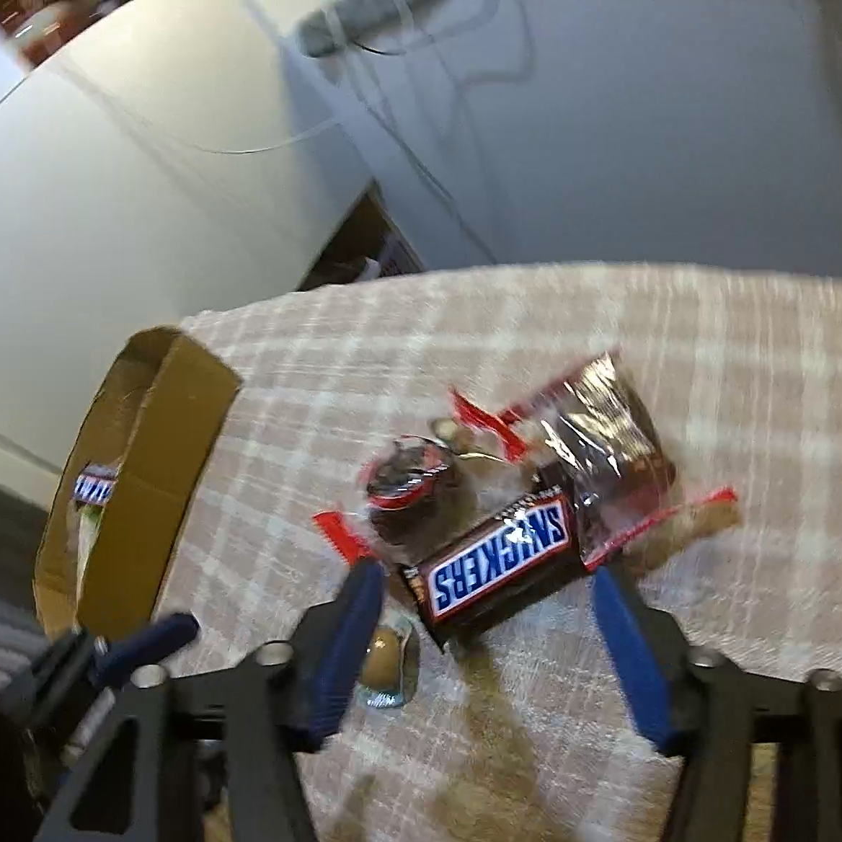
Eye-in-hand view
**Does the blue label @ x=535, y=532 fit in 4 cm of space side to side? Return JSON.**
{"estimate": true}

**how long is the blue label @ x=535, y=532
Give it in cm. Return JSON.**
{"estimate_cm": 5.4}

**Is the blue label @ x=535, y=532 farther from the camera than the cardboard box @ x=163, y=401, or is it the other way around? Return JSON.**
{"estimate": "cardboard box"}

